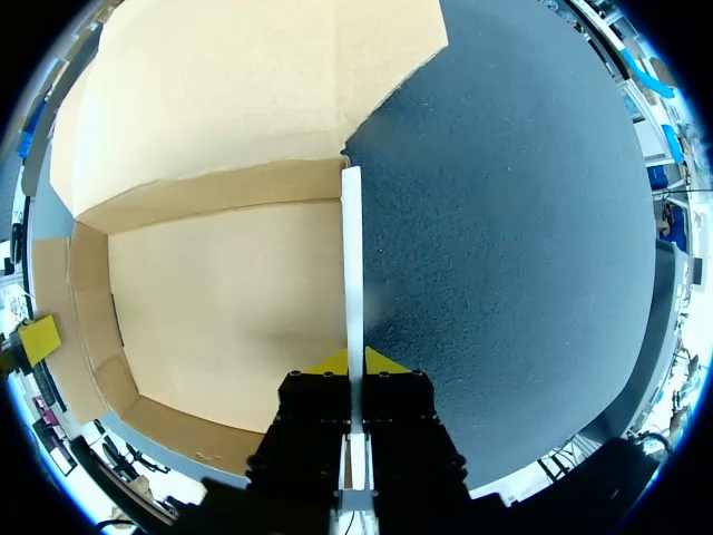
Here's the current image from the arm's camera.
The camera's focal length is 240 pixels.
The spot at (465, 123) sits 11 cm from the camera.
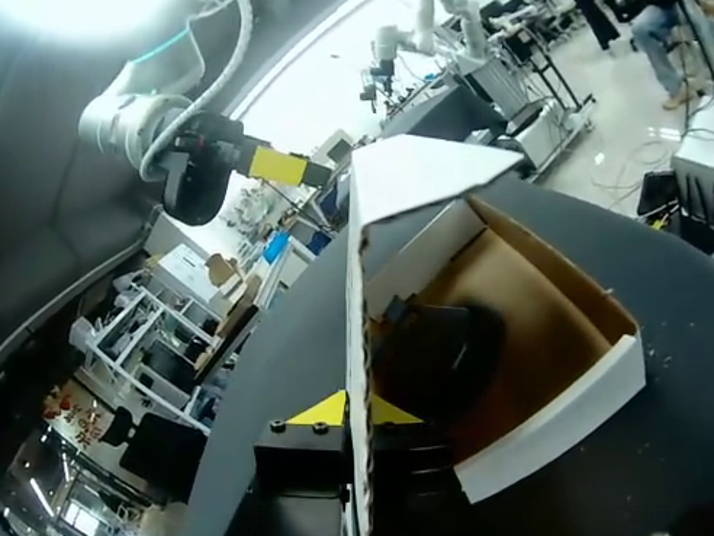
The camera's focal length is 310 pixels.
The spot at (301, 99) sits 406 cm from the camera.
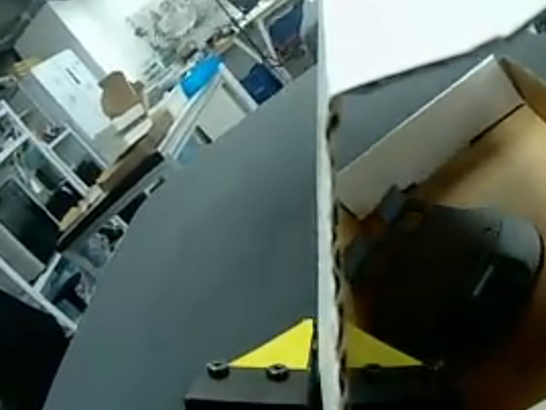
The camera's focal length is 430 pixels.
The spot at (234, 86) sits 237 cm from the camera.
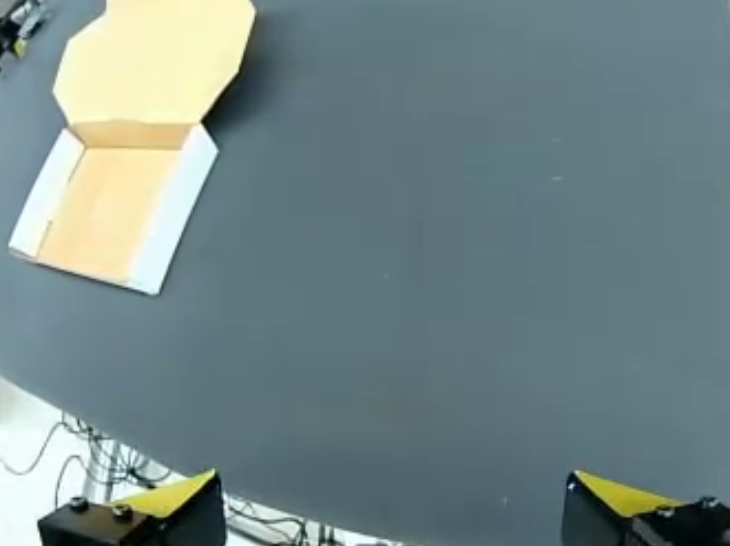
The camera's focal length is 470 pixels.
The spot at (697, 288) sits 28 cm from the camera.
